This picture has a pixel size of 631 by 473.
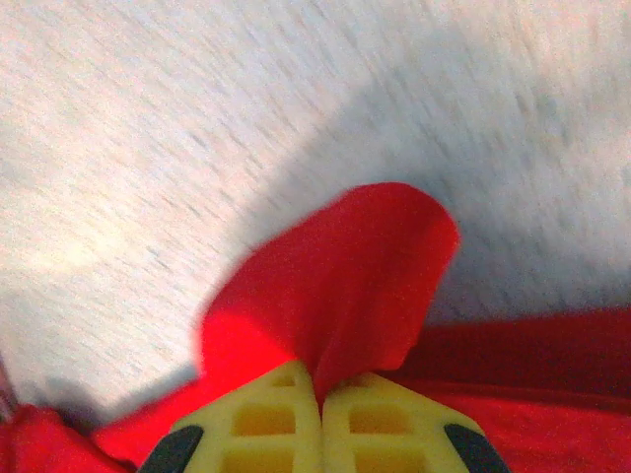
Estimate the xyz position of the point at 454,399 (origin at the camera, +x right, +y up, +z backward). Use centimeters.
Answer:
(5.0, -5.8, -13.9)

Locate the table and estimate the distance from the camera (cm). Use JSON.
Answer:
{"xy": [148, 118], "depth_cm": 20.6}

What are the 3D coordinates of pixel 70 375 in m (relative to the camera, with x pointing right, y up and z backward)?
(-0.209, -0.115, -0.324)

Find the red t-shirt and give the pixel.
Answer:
(335, 276)

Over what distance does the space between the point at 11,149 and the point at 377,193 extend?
0.299 meters

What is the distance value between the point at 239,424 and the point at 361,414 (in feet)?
0.073

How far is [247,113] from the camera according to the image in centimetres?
17.2

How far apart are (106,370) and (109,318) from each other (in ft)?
0.159

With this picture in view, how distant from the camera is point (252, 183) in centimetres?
17.9

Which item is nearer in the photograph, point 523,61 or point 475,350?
point 523,61

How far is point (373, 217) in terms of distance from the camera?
0.446ft

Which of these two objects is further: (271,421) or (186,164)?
(186,164)

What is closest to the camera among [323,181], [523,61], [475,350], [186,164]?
[523,61]

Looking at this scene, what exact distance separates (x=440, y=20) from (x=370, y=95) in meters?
0.033

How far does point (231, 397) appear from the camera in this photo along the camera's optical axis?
7.3 centimetres

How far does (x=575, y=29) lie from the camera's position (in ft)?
0.356

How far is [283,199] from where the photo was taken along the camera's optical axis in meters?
0.173

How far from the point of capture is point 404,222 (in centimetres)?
13.2

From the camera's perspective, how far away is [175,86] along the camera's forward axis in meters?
0.191
